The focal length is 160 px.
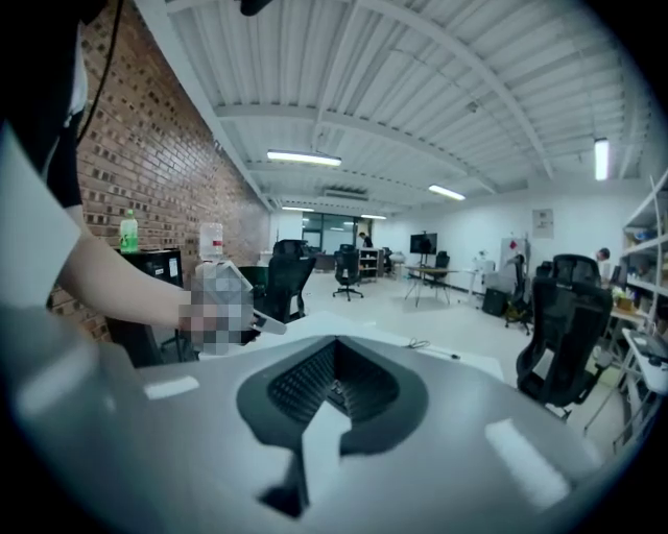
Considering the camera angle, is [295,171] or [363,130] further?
[295,171]

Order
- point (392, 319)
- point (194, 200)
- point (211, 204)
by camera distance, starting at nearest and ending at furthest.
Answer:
point (194, 200), point (211, 204), point (392, 319)

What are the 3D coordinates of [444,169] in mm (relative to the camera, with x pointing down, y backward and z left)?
(-1924, -2689, -2288)

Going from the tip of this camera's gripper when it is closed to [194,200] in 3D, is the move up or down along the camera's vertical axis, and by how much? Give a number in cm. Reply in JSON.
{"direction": "up", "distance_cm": 68.7}

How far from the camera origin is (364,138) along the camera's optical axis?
217.7 cm

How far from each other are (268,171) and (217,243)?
7.922ft

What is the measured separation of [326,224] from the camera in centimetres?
466.2

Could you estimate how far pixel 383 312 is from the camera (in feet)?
8.22

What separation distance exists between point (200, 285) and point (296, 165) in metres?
3.69

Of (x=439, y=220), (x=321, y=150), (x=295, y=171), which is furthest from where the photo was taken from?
(x=439, y=220)

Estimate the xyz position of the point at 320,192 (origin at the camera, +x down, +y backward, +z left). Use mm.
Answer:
(-2031, -4506, 467)

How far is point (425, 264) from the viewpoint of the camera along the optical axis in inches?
189.62

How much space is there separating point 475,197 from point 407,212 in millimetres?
2622

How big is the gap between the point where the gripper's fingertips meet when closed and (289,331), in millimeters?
559

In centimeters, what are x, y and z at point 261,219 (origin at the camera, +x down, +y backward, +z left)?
(-124.1, -449.4, 230.7)

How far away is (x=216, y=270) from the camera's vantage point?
224mm

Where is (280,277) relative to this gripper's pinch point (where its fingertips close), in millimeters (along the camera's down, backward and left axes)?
(81, -1008, 407)

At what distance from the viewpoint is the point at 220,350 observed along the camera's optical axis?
0.708 feet

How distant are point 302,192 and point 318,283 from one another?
2720 mm

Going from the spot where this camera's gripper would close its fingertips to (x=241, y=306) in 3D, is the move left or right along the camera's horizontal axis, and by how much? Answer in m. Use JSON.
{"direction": "left", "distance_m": 0.157}

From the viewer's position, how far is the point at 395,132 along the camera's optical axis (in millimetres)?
1866

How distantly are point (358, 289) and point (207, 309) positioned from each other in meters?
3.68

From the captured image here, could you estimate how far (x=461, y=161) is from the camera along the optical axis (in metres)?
2.24

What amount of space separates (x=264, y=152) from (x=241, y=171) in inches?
23.47

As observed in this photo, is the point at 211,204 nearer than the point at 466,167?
Yes

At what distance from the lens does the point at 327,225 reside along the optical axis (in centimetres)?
466.9

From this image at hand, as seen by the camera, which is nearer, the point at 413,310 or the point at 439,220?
the point at 413,310
